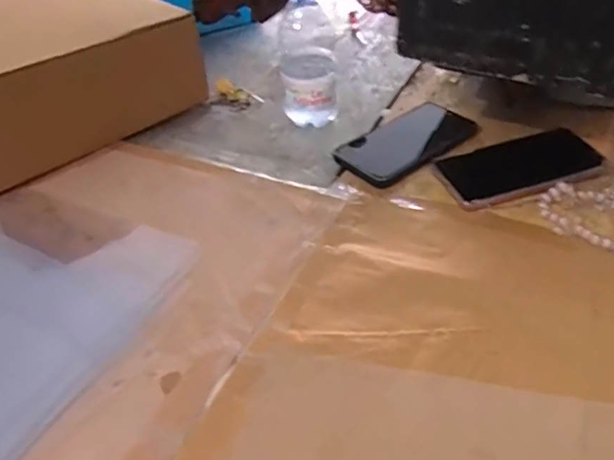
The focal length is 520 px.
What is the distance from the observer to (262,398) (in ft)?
1.145

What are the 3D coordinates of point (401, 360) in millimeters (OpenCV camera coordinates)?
(65, 90, 357)

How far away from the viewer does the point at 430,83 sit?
0.659 meters

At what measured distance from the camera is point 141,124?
0.622m

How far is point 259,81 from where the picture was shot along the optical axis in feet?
2.338

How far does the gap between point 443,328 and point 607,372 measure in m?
0.113

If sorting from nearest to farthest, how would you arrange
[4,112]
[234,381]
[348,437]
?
1. [348,437]
2. [234,381]
3. [4,112]

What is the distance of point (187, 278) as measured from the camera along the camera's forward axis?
43.2 centimetres

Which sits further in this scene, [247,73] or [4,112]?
[247,73]

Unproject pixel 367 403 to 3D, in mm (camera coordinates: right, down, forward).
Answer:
(40, 113, 337)

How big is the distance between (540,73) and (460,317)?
0.714 feet

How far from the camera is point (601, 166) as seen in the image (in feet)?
1.658

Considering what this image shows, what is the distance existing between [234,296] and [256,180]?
5.79 inches

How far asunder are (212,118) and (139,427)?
0.382m

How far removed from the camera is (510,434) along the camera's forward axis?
31.2cm

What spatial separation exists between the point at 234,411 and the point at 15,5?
23.95 inches

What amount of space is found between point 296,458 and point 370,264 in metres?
0.163

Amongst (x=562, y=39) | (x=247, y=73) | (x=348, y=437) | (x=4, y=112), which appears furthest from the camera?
(x=247, y=73)

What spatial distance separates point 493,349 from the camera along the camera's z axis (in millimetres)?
354

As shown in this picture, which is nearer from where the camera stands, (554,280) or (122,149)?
(554,280)

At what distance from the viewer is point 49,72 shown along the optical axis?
515 mm

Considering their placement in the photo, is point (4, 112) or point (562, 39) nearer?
point (562, 39)

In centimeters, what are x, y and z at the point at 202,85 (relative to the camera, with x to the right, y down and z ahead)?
(-12.4, -17.4, 64.6)
